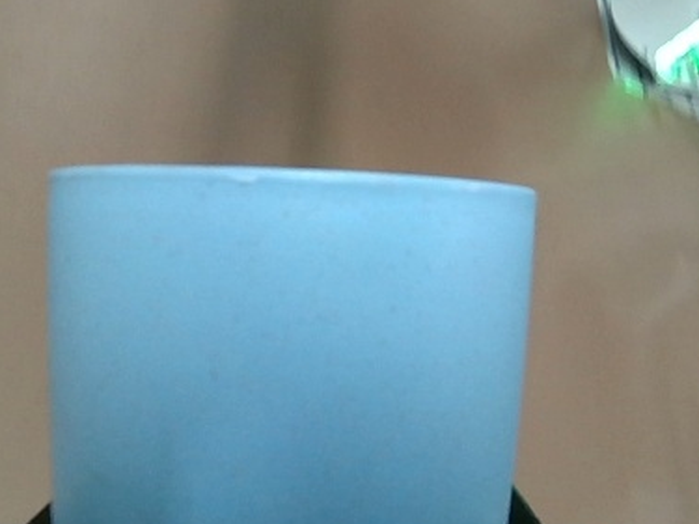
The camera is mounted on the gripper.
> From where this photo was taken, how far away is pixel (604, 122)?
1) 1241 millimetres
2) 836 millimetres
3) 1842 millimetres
2
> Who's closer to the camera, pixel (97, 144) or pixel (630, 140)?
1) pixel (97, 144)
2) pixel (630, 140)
1
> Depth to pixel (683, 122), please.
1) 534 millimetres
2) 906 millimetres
2
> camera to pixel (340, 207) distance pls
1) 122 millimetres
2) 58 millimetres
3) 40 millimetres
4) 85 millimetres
4
